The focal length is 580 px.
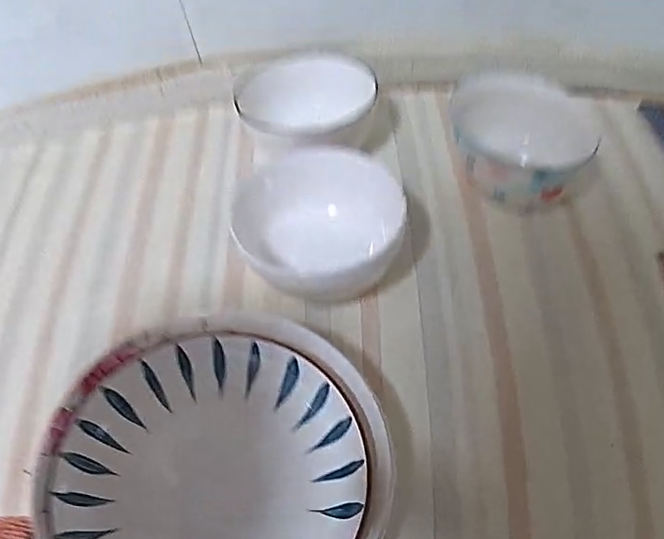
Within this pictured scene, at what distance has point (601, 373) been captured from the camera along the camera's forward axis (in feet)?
1.144

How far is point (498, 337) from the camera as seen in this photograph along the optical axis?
14.51 inches

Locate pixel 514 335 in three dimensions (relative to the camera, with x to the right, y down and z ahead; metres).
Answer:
(0.122, 0.038, 0.370)

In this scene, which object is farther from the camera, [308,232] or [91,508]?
[308,232]

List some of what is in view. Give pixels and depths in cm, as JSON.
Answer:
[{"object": "patterned bowl", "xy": [524, 138], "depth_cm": 46.7}, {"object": "blue-leaf plate", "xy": [209, 500], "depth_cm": 29.7}, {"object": "white bowl", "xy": [317, 223], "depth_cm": 43.0}, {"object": "rimmed bowl", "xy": [306, 98], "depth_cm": 48.8}]

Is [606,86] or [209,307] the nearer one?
[209,307]

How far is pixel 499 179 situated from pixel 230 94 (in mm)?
267

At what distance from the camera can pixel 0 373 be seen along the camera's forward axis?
1.256ft

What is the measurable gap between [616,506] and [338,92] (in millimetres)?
371

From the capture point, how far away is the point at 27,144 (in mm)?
549

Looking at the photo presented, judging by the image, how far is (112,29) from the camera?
1.556 feet

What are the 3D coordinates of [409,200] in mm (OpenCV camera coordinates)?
(60, -54, 446)

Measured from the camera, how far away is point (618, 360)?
35.3 cm

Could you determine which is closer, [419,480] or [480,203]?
[419,480]

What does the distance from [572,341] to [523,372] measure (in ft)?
0.146

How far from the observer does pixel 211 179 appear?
1.574 ft

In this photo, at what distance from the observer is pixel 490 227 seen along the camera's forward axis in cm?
42.5

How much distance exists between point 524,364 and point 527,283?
64mm
